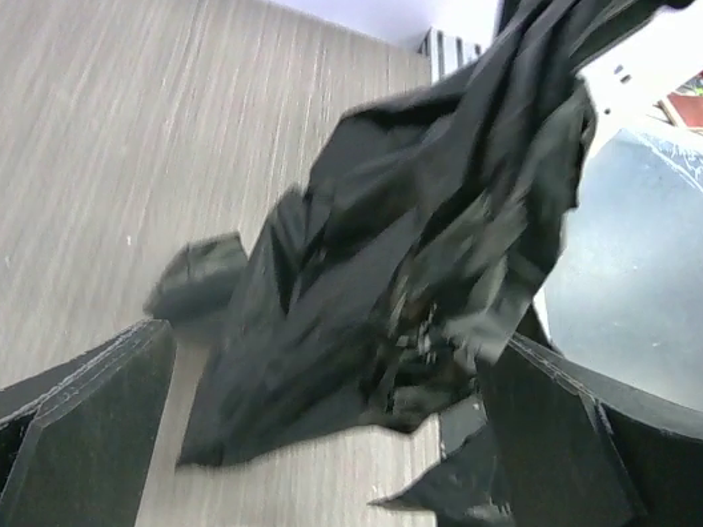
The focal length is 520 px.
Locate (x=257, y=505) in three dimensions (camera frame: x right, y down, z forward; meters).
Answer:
(-0.069, 0.176, 0.375)

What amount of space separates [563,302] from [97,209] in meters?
0.476

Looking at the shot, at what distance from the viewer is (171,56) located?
547mm

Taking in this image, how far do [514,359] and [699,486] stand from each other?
0.197ft

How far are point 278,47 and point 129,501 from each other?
23.00 inches

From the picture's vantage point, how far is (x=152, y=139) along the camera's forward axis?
1.610ft

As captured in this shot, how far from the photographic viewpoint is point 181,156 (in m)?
0.494

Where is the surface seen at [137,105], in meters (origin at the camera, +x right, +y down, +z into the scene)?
(-0.209, -0.154, 0.503)

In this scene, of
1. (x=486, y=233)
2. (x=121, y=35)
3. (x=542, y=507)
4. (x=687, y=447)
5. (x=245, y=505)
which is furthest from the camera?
(x=121, y=35)

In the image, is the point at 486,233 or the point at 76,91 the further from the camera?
the point at 76,91

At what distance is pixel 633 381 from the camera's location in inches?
21.81

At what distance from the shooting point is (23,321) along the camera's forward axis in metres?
0.377

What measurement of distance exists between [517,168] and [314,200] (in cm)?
9.5

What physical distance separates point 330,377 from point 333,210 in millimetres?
58

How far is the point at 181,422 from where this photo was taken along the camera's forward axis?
1.259 feet

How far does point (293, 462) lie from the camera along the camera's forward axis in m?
0.398

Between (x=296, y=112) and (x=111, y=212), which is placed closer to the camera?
(x=111, y=212)

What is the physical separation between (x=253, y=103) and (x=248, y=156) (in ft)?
0.239

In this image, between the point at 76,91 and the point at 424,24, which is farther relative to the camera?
the point at 424,24

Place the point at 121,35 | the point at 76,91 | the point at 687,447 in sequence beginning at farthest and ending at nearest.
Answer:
the point at 121,35, the point at 76,91, the point at 687,447

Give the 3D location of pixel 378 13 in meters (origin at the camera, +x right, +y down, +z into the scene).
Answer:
(0.036, -0.337, 0.707)

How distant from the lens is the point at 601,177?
702mm

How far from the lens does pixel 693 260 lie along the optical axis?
2.257ft
